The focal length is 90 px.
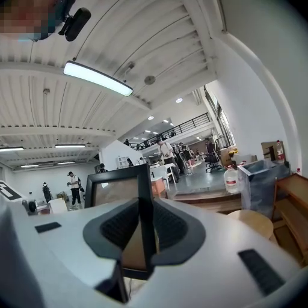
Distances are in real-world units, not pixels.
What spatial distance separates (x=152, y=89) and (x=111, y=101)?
1108mm

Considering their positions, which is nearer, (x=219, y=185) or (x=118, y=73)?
(x=118, y=73)

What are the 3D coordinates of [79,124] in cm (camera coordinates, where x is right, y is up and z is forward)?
(-236.2, 94.8, 230.3)

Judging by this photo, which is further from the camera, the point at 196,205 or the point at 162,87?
the point at 162,87

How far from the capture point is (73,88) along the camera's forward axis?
3.696 ft

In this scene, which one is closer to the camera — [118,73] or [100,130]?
[118,73]

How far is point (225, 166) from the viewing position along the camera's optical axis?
9.492 feet

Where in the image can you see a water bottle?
[229, 179]

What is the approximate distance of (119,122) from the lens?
3.068 m

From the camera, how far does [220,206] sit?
1360mm

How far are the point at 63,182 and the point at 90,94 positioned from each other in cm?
572.5

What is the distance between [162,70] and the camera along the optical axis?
1.492 meters

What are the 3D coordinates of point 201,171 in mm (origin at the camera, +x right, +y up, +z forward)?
(2115, -760, 3829)

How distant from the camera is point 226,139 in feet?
15.204

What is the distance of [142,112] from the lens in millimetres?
2696

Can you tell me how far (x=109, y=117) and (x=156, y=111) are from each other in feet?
4.941

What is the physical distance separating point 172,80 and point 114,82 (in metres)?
1.430

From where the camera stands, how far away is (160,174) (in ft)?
8.820
